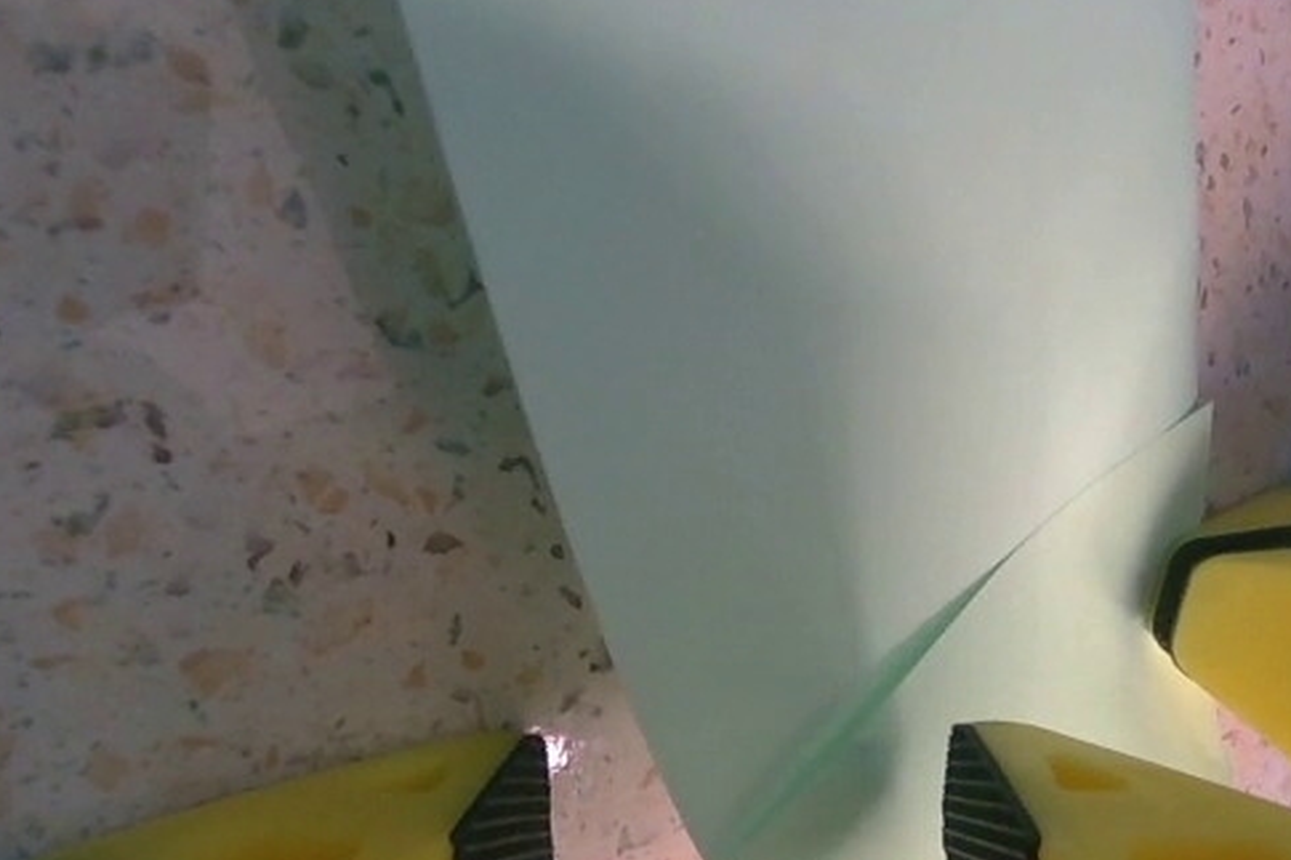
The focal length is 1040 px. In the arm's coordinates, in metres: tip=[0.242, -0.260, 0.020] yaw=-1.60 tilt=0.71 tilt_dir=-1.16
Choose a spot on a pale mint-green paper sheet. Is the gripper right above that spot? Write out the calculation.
Pale mint-green paper sheet: pixel (805, 43)
Where the gripper would land: (675, 717)
Offset right in the picture ≈ 0.014 m
Offset up in the picture ≈ 0.064 m
Picture right, in the arm's axes = (cos(yaw), sin(yaw)) = (cos(-1.60), sin(-1.60)) = (-0.029, -1.000)
Picture up, in the arm's axes = (-sin(yaw), cos(yaw)) = (1.000, -0.029)
Move = offset right × picture right + offset up × picture up = 0.014 × (-0.029, -1.000) + 0.064 × (1.000, -0.029) = (0.064, -0.016) m
Goal = tip + move = (0.242, -0.260) + (0.064, -0.016) = (0.306, -0.276) m
Length of the move = √(0.064² + (-0.016)²) = 0.066 m
Lined up (within 0.02 m)? 0.066 ≥ 0.02, so no
